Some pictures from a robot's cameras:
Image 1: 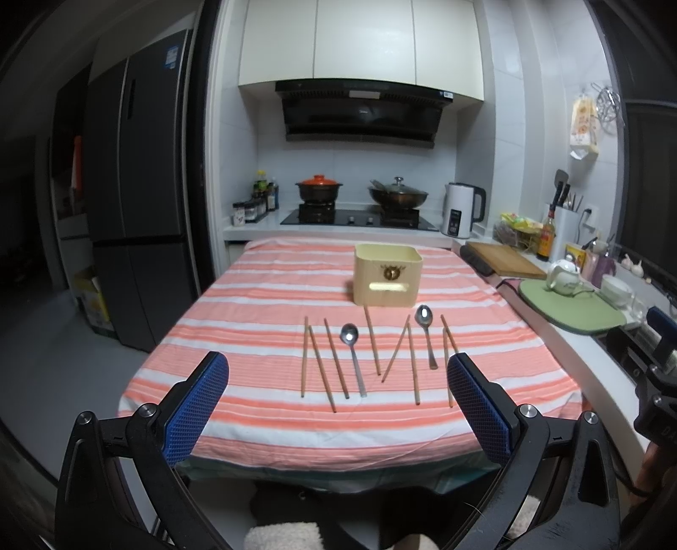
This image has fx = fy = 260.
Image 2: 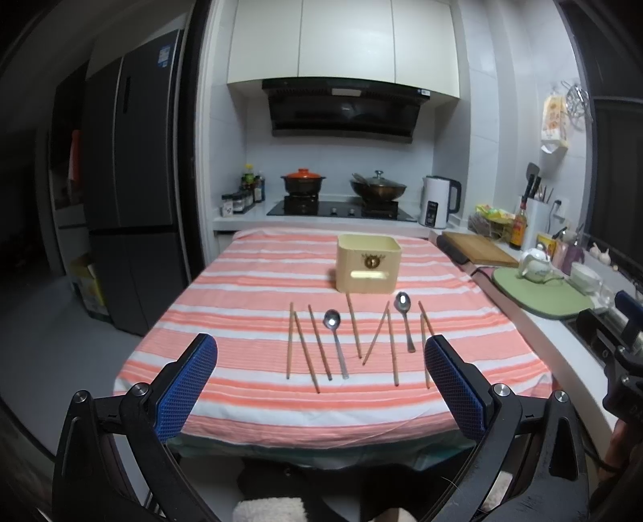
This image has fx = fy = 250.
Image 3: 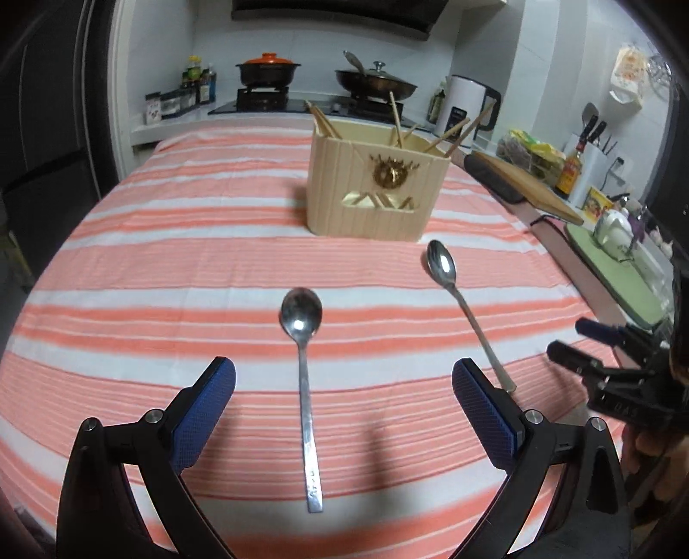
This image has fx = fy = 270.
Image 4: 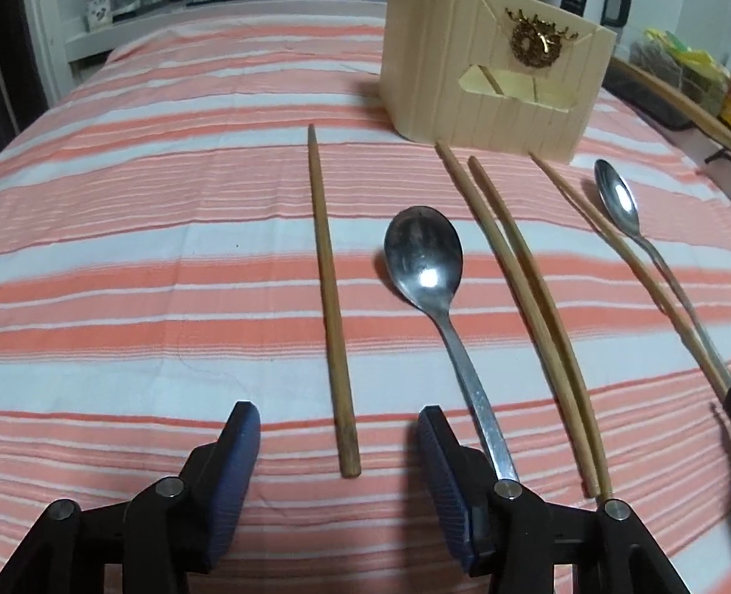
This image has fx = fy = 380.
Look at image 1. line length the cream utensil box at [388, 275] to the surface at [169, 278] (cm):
109.8
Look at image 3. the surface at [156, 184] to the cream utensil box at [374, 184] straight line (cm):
40.3
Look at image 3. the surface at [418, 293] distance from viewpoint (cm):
28.1
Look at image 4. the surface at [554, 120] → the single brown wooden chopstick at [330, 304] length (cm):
22.8
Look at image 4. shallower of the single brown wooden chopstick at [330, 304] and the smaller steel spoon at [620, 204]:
single brown wooden chopstick
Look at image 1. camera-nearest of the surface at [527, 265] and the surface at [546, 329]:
surface at [546, 329]
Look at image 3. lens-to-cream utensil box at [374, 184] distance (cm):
28.0
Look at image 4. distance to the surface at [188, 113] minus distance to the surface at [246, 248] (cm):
10.4
